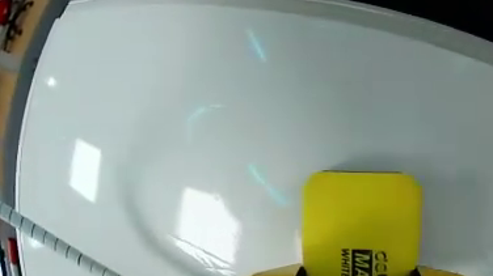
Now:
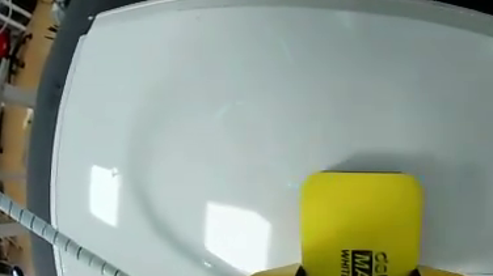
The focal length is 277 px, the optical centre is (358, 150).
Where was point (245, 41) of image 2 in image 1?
[151, 34]
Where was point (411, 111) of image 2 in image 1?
[252, 98]
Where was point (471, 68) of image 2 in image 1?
[323, 57]
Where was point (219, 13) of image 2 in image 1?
[141, 10]
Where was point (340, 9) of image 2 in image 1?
[220, 6]
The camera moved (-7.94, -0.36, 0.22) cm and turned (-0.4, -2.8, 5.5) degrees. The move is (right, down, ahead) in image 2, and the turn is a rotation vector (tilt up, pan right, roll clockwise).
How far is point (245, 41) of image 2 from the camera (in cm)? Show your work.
Same point in image 1: (151, 34)
Lens distortion: too large to triangulate
Estimated depth ~ 14.6 cm
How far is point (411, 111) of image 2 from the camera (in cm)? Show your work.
Same point in image 1: (252, 98)
Lens distortion: too large to triangulate
Estimated depth ~ 13.9 cm
